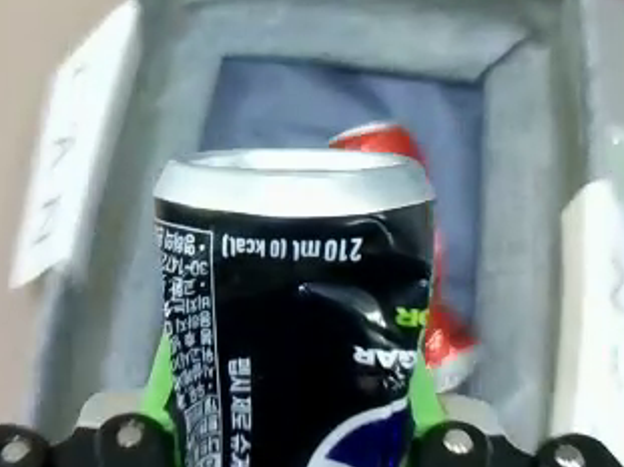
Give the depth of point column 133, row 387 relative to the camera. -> About 35.4 centimetres.
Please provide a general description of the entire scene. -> A gripper with green fingers holds an inverted, dented black beverage can above a grey, fabric-like bin. A red and silver object resembling a beverage can lies on the dark blue-grey bottom of the bin. White labels are visible at the left and right sides of the view.
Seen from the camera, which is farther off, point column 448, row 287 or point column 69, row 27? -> It's point column 69, row 27.
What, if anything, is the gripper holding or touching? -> The gripper is holding a dented black beverage can upside down.
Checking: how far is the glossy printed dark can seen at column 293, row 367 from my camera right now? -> 11.3 centimetres.
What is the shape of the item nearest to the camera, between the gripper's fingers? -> Roughly cylindrical, with dents
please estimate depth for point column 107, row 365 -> Close to 34.9 centimetres.
